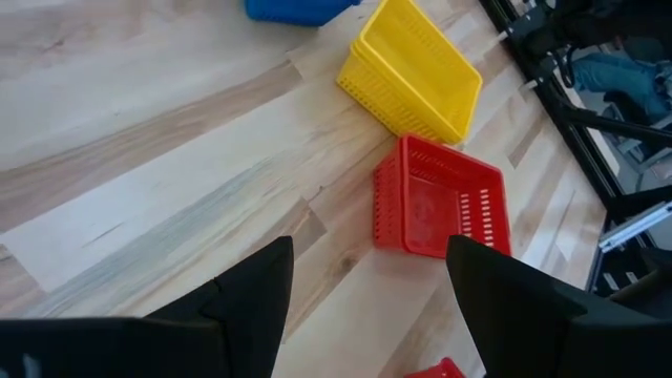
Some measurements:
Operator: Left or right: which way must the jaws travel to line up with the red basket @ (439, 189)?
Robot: Right
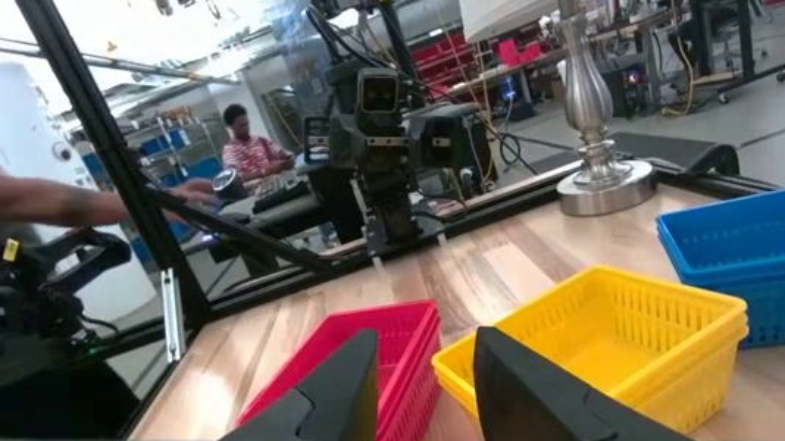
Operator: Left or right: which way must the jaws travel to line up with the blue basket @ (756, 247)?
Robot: Right
